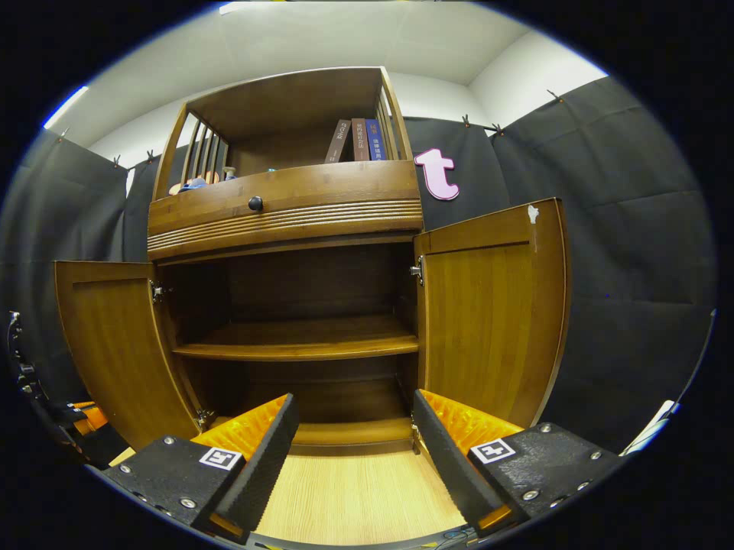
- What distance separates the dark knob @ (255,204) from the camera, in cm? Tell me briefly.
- The z-distance from the camera to the dark knob @ (255,204) is 38.8 cm.
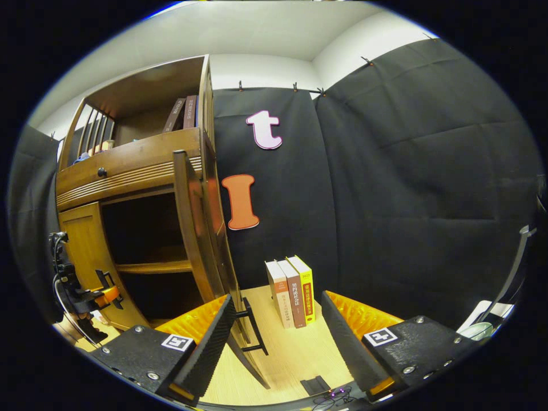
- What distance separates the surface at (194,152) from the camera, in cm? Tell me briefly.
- The z-distance from the camera to the surface at (194,152) is 40.7 cm.
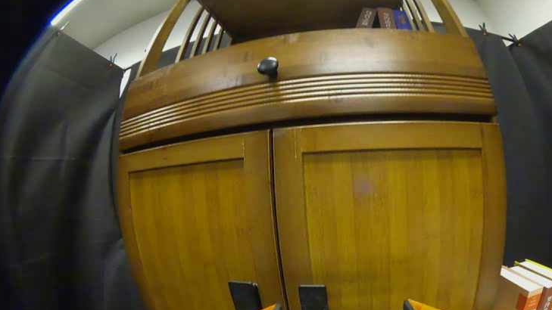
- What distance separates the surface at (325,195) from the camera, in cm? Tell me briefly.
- The z-distance from the camera to the surface at (325,195) is 27.2 cm.
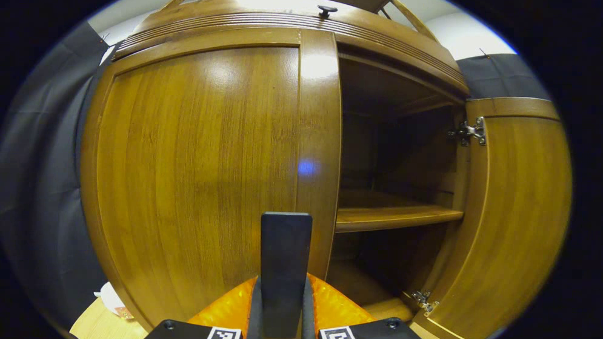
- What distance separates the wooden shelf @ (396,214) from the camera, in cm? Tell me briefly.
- The z-distance from the camera to the wooden shelf @ (396,214) is 23.3 cm.
